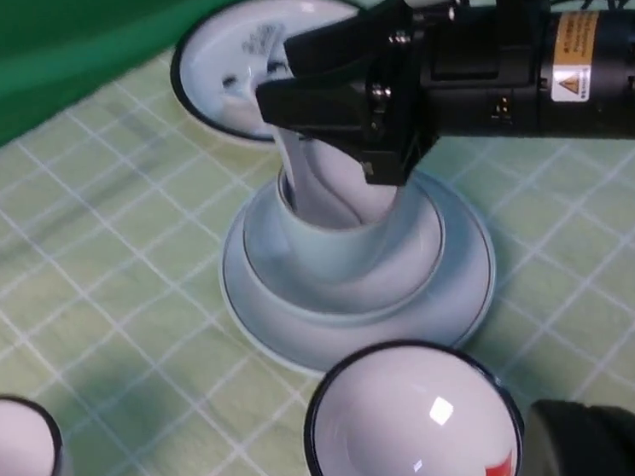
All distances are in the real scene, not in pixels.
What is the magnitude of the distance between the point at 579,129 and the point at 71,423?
0.330m

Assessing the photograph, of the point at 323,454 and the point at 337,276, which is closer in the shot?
the point at 323,454

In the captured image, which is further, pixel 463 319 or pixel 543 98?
pixel 463 319

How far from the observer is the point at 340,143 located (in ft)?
1.242

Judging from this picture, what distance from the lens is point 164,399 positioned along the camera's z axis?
0.470 meters

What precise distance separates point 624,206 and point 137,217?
1.152ft

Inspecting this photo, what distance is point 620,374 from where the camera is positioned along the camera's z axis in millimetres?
475

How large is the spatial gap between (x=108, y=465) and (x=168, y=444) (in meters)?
0.036

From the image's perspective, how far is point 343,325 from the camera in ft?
1.577

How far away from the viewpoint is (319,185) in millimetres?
462

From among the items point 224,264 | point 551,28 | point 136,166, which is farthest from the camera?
point 136,166

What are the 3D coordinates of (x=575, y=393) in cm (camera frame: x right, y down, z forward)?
(15.5, 9.4, 46.7)

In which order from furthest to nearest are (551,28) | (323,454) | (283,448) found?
(283,448) > (323,454) > (551,28)

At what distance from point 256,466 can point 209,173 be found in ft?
0.784

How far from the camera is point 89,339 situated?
0.499m

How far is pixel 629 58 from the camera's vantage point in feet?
1.079

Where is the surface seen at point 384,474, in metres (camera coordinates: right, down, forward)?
(0.035, 0.125, 0.405)

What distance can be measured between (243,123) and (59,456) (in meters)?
0.317

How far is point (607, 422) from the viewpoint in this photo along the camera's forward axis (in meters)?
0.092

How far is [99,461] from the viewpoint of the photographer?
44.5cm

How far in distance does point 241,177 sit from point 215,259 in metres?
0.079

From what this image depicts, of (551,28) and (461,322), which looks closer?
(551,28)

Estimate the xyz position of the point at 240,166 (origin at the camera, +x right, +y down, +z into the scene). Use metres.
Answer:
(-0.060, -0.055, 0.594)
